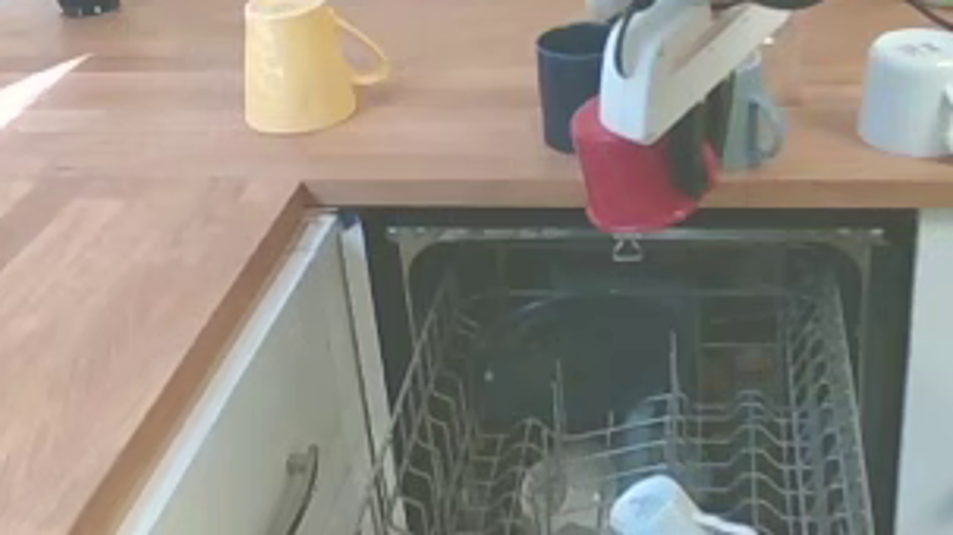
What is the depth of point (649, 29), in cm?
75.2
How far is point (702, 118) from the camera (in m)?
0.848
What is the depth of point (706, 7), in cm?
78.2
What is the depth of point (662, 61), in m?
0.756
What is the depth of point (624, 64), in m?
0.753
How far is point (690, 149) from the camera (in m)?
0.871
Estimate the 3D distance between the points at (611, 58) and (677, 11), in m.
0.050
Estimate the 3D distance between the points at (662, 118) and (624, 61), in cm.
5.2
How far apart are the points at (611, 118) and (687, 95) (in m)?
0.054
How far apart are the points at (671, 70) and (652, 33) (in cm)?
3.4
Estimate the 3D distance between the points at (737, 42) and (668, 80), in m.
0.089
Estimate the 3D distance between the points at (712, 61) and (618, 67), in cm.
8.3
